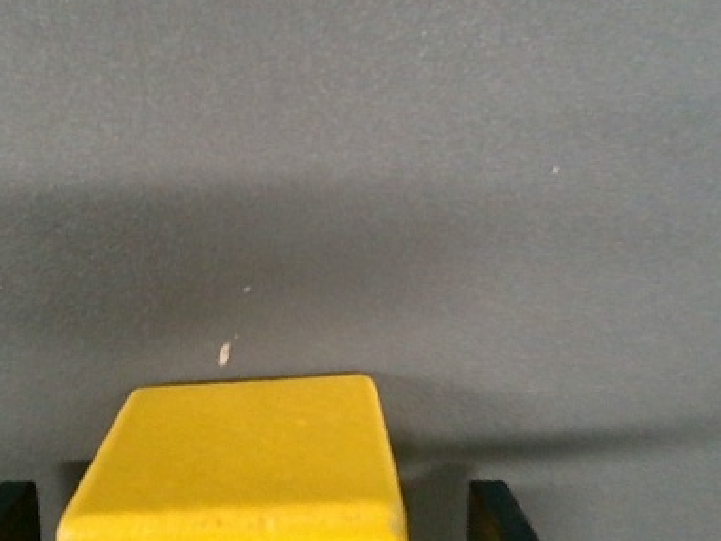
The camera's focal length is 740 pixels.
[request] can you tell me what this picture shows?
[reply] a yellow block sits on a plain grey surface with a few tiny pale specks, and dark gripper tips poke in at the bottom edge.
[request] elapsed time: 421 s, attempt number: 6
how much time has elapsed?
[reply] 421 s
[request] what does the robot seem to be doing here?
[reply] probably picking up or placing a block
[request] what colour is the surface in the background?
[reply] grey
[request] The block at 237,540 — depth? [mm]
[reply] 99 mm
